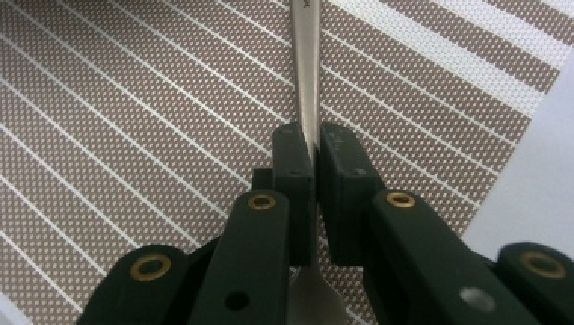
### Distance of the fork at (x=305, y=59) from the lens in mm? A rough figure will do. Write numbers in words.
One hundred thirteen millimetres.

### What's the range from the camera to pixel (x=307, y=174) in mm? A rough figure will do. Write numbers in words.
Sixty-four millimetres.

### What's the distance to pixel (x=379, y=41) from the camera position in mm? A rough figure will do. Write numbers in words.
One hundred twenty-two millimetres.

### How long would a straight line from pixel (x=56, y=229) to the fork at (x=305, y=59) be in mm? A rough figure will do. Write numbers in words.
One hundred two millimetres.

